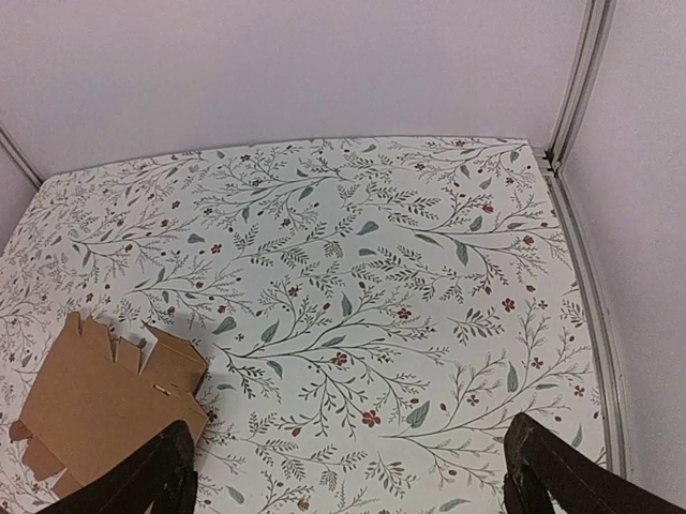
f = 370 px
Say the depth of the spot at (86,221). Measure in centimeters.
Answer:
around 58.7cm
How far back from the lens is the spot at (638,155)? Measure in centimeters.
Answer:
around 33.6cm
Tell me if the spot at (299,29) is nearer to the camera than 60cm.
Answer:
yes
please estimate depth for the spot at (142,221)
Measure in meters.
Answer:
around 0.561m
